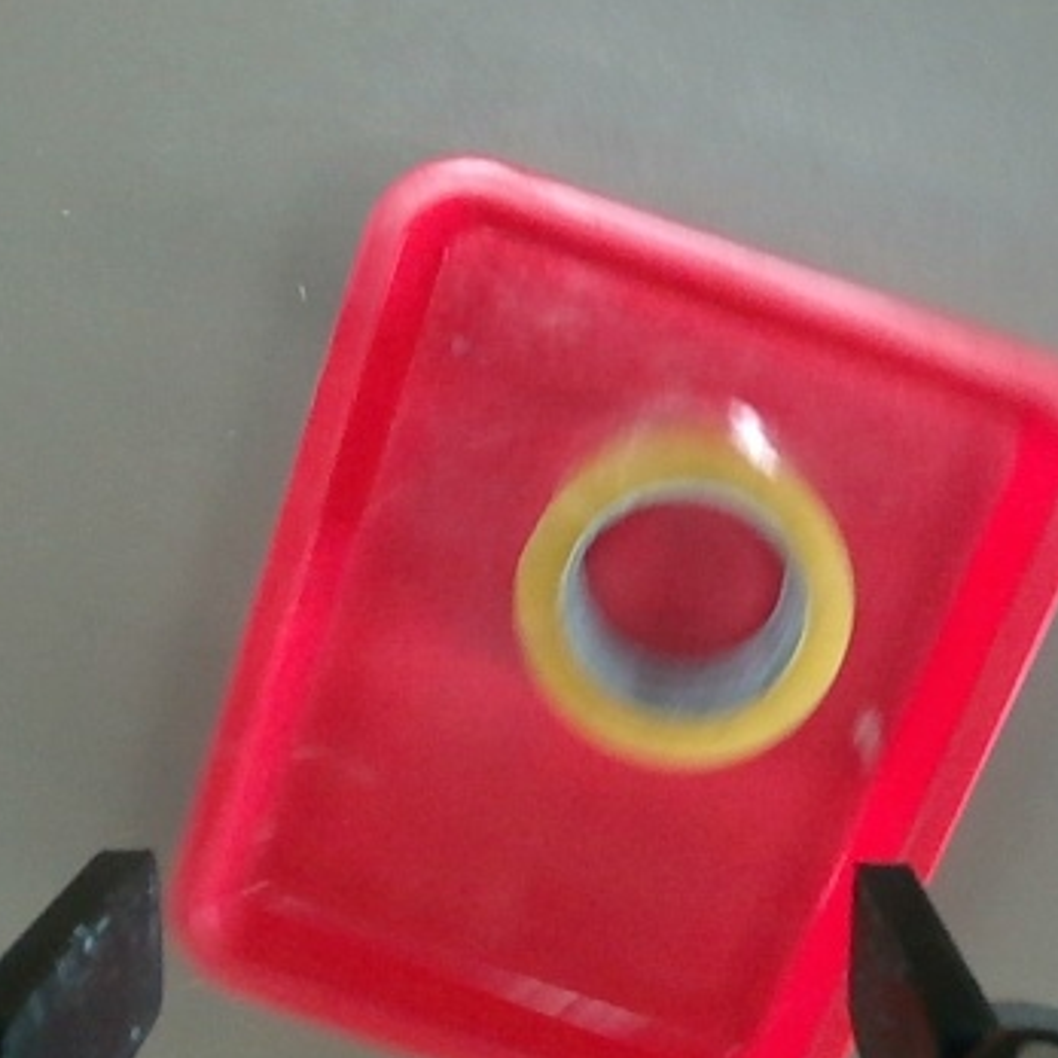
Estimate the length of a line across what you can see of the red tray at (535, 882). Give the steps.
Physical span: about 26.3 cm
Edge pixels: (275, 545), (970, 785)
Apparent span = sqrt((970 - 275)^2 + (785 - 545)^2) = 735 px
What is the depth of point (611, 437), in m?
0.433
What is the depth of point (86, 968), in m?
0.128
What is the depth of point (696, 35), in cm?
40.3
